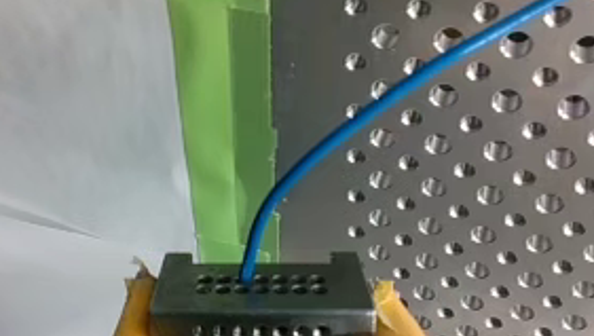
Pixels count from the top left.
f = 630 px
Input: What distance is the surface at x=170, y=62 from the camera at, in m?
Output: 0.256 meters
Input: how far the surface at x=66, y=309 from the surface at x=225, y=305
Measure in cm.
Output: 33.5 centimeters
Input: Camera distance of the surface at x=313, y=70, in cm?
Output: 23.6 centimeters
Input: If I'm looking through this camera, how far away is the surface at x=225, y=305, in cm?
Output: 12.2 centimeters
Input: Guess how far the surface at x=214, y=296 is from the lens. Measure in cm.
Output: 12.4 centimeters
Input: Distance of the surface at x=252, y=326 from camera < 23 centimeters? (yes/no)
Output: Yes
